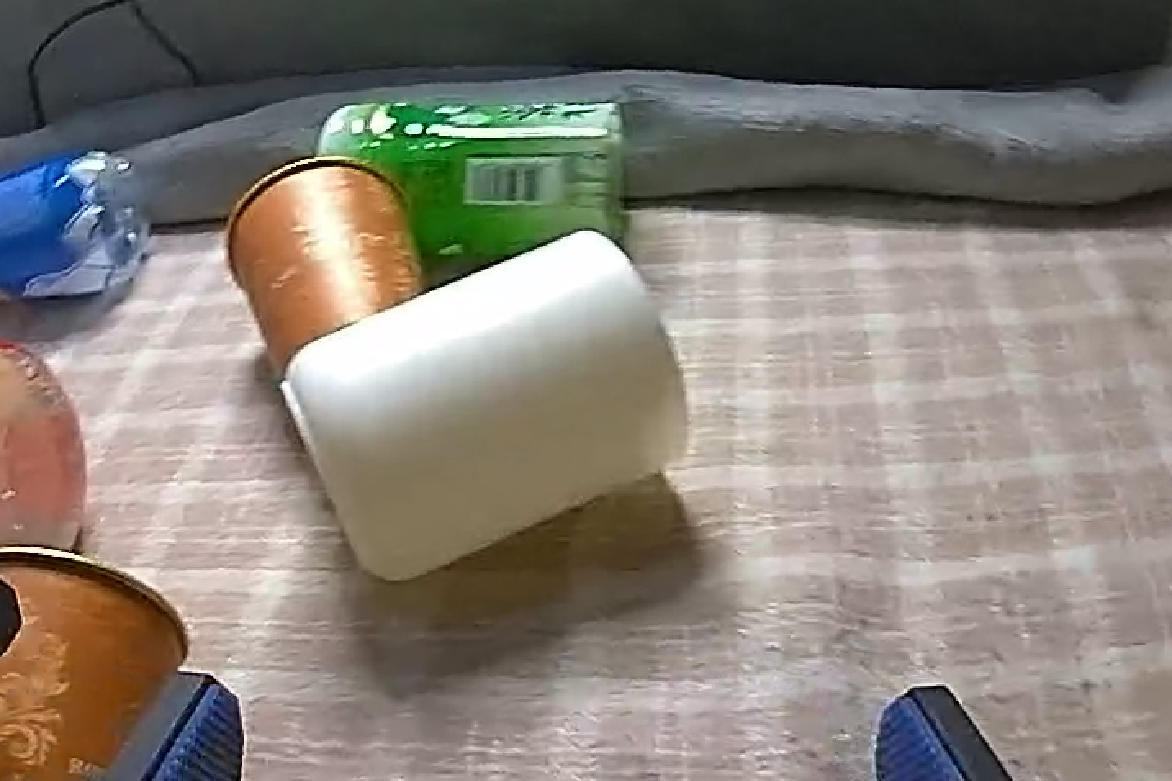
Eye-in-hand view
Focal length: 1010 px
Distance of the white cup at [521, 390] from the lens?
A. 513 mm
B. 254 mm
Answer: B. 254 mm
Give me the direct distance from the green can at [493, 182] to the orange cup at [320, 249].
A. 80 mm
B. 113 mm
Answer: A. 80 mm
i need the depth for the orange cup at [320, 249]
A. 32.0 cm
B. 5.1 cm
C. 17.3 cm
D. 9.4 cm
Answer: A. 32.0 cm
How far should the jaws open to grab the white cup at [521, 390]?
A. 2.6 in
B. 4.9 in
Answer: A. 2.6 in
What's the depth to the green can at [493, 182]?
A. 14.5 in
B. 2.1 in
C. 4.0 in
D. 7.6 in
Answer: A. 14.5 in
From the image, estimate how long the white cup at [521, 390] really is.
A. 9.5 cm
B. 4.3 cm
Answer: A. 9.5 cm
